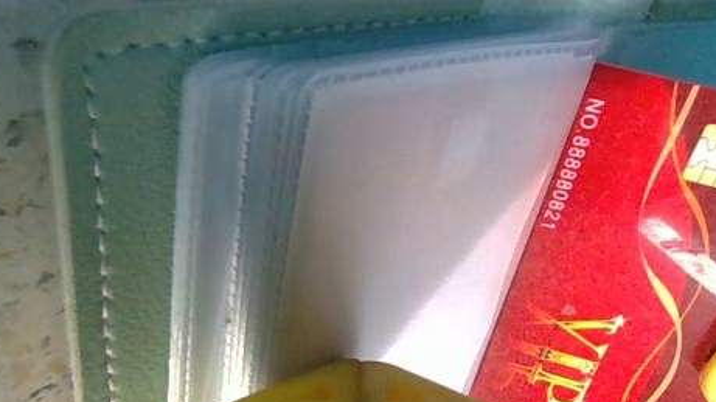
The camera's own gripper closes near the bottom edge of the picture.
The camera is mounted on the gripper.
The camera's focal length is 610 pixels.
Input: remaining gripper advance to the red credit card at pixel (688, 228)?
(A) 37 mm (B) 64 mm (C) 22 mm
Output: (C) 22 mm
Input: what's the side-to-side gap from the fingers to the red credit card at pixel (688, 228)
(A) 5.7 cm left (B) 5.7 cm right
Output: (B) 5.7 cm right
